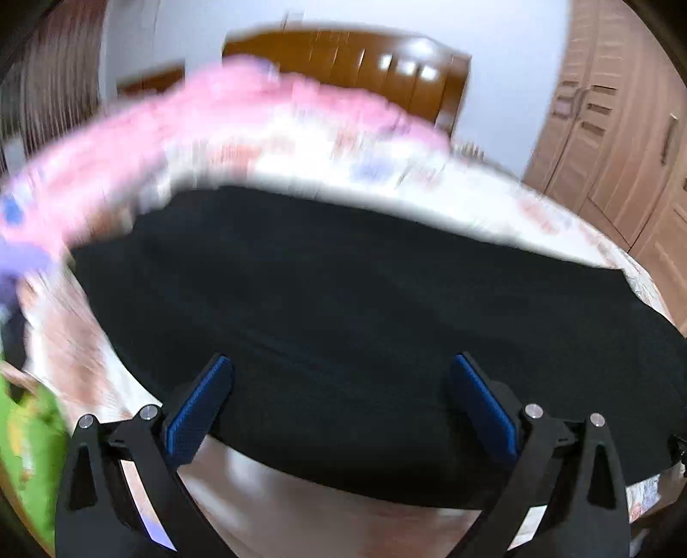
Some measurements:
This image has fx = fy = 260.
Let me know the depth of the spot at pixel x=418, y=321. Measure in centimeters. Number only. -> 14.5
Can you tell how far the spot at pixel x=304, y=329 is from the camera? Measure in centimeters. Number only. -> 13.1
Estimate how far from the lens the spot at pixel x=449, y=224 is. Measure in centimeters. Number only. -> 25.6
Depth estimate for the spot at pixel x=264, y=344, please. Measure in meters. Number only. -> 0.123
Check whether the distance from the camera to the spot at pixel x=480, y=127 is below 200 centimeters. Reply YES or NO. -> YES
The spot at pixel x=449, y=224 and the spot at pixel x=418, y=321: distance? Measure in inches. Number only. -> 6.1
